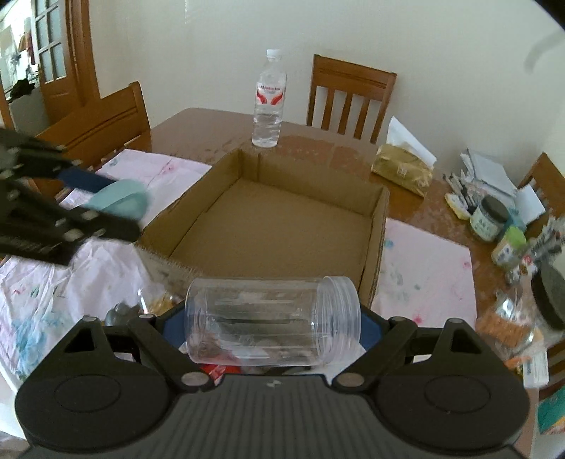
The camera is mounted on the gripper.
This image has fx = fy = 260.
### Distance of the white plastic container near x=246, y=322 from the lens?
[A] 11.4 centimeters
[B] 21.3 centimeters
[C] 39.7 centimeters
[A] 11.4 centimeters

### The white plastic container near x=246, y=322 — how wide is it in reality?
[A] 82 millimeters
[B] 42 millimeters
[B] 42 millimeters

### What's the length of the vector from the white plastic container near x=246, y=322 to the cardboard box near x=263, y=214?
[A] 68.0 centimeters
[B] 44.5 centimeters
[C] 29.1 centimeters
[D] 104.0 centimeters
[C] 29.1 centimeters

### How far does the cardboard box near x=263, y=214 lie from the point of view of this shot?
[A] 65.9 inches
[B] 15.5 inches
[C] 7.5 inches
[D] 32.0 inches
[B] 15.5 inches

